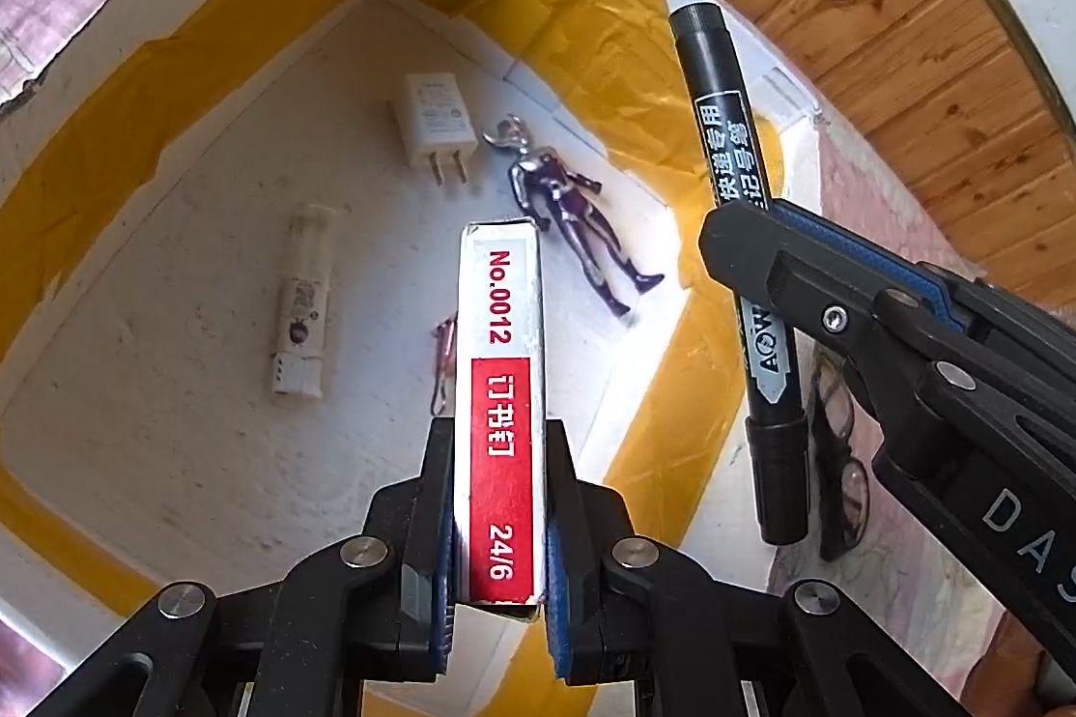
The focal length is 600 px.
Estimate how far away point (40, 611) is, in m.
0.07
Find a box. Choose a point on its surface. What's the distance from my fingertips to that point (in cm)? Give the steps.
Where the fingertips would meet: pixel (491, 438), depth ≈ 13.1 cm
Box: pixel (497, 490), depth ≈ 9.0 cm
Ahead = object depth - fingertip depth = 9.0 - 13.1 = -4.1 cm
Right of the fingertips ≈ 0.1 cm
Down from the fingertips ≈ -0.2 cm
Straight-line distance = sqrt(ahead^2 + right^2 + down^2) = sqrt((-4.1)^2 + 0.1^2 + (-0.2)^2) = 4.1 cm
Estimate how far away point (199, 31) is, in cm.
17.0
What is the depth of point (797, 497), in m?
0.12
